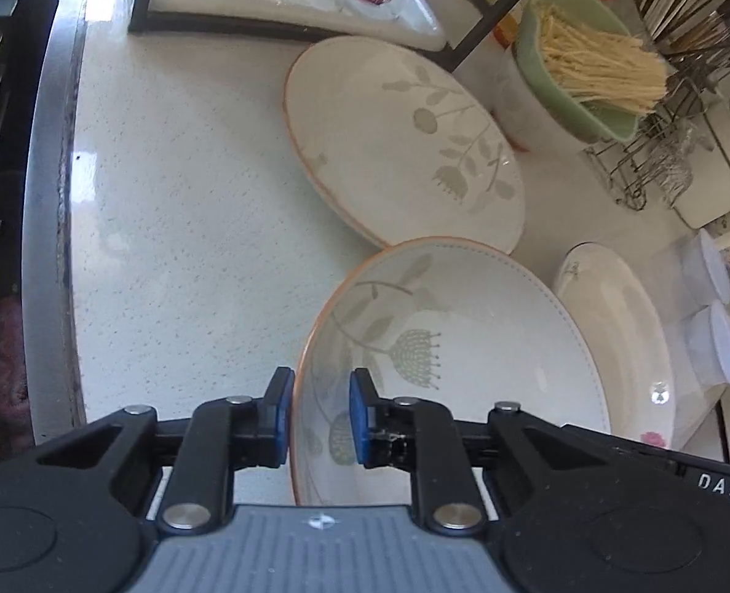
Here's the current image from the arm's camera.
From where this photo was taken, how far away is the matching leaf-print plate at 404,144 in centimeters?
31.7 centimeters
Please give distance of the point at 218,456 from the point at 564,171. Give it in centimeters.
46.1 centimeters
Distance, the matching leaf-print plate at 404,144 to the spot at 50,224 in centimeters?
23.5 centimeters
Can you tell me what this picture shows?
A gripper with blue-tipped fingers is at the rim of a patterned dish on a speckled pale countertop, with other dishes and kitchen items nearby.
From the camera's point of view, which is nearer: the spot at 50,224 or the point at 460,101?
the spot at 50,224
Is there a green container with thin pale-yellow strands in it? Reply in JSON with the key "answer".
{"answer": "yes"}
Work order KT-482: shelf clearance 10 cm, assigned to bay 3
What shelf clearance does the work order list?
10 cm
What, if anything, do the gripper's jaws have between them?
The rim of a pale dish with a floral pattern and an orange-brown edge is between the jaws.
